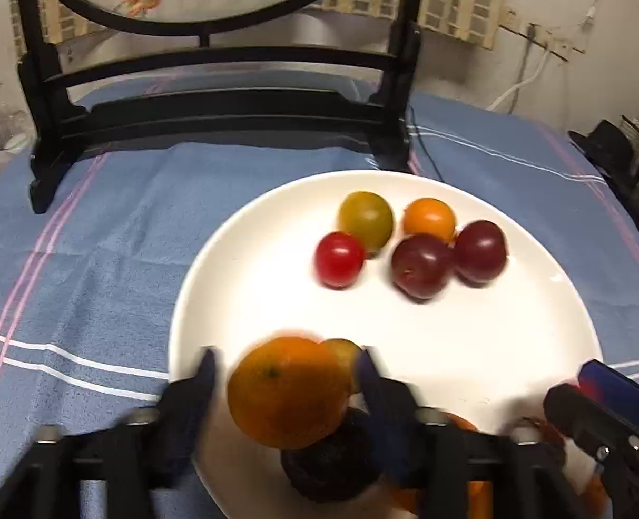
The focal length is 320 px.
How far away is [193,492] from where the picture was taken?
0.360 ft

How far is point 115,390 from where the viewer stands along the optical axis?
0.13 metres

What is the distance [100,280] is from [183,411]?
148 mm

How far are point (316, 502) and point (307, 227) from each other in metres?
0.16

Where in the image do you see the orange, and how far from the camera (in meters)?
(287, 392), 0.087 meters

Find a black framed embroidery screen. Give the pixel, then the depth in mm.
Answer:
(206, 102), 255 mm

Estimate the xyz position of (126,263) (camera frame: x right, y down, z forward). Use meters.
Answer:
(-0.128, 0.002, 0.188)

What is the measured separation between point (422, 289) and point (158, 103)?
0.27 meters

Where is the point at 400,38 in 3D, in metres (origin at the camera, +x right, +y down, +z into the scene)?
(0.074, -0.189, 0.226)

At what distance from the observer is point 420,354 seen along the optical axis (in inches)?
6.75

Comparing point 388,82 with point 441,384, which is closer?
point 441,384

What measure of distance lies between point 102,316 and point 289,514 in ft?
0.49

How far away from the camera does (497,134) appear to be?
16.56 inches

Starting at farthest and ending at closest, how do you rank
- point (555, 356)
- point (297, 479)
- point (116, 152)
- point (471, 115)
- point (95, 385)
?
1. point (471, 115)
2. point (116, 152)
3. point (555, 356)
4. point (95, 385)
5. point (297, 479)

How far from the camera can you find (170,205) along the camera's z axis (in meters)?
0.23

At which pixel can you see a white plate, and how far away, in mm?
(527,349), 178 mm

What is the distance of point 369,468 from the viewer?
10.6 centimetres

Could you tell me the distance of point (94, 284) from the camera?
171 mm

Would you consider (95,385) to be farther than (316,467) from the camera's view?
Yes

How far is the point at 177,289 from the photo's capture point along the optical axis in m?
0.18
